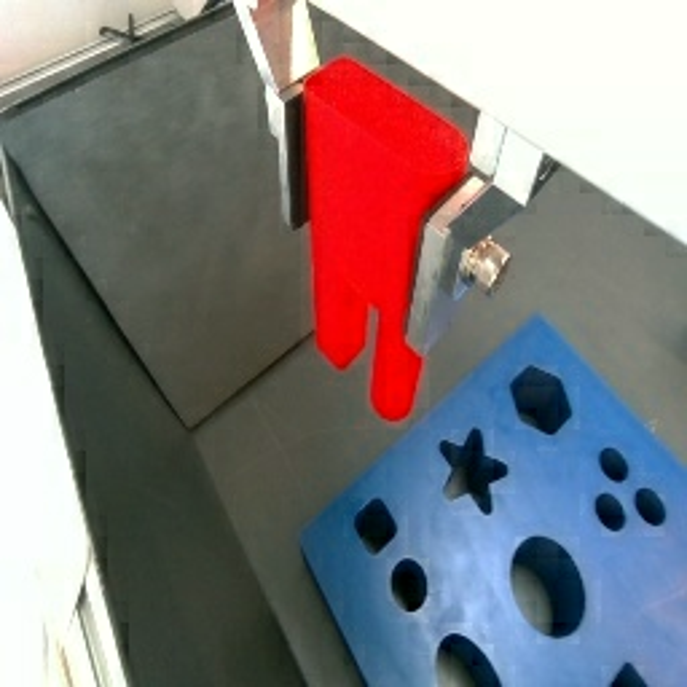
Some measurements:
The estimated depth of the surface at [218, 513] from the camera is 31.0 centimeters.
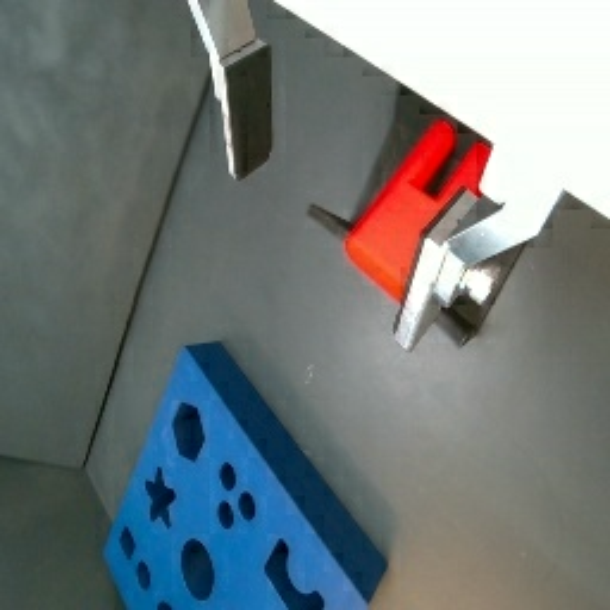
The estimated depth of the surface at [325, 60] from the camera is 33.6 centimeters.
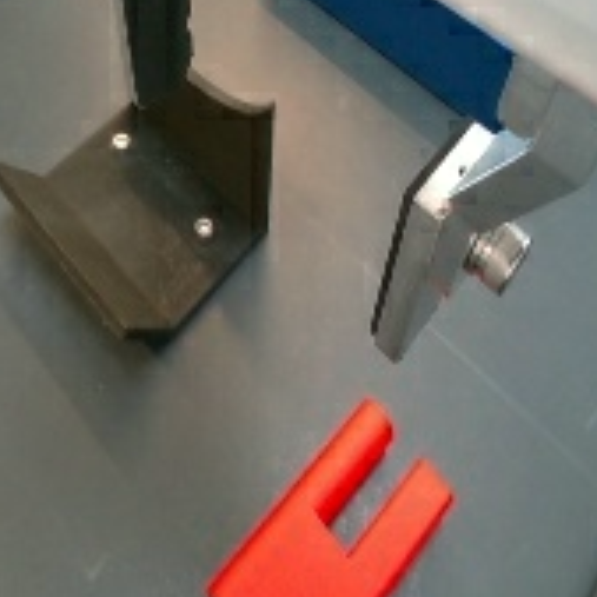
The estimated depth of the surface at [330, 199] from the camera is 34.5 centimeters.
